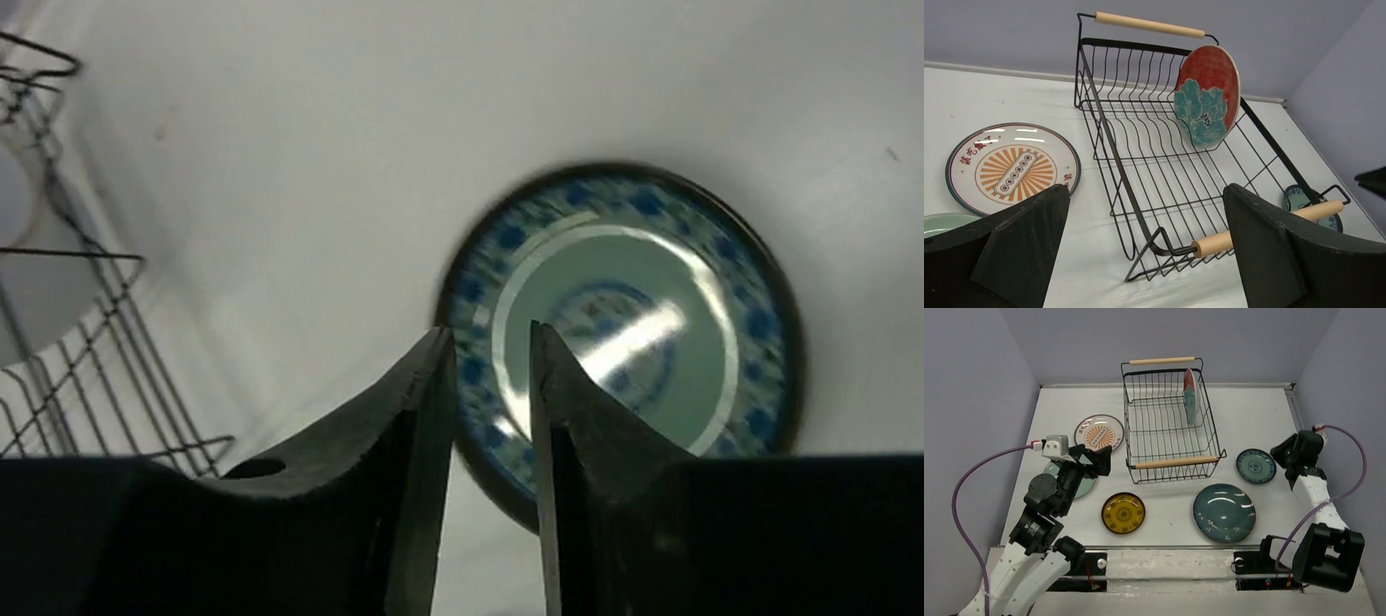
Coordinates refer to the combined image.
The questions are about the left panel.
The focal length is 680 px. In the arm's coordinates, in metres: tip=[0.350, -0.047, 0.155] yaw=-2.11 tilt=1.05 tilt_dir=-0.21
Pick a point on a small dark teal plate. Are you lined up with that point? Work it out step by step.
Small dark teal plate: at (623, 323)
Going straight down, the gripper lands at: (670, 324)
Offset right in the image ≈ -0.018 m
Offset up in the image ≈ 0.001 m
Image right, in the arm's axes = (cos(yaw), sin(yaw)) = (cos(-2.11), sin(-2.11)) = (-0.513, -0.858)
Image up, in the arm's axes = (-sin(yaw), cos(yaw)) = (0.858, -0.513)
Move = offset right × image right + offset up × image up = -0.018 × (-0.513, -0.858) + 0.001 × (0.858, -0.513) = (0.010, 0.015) m
Goal = tip + move = (0.350, -0.047) + (0.010, 0.015) = (0.360, -0.032) m
Distance to move = √(0.010² + 0.015²) = 0.018 m
Lined up (within 0.02 m)? 0.018 < 0.02, so yes
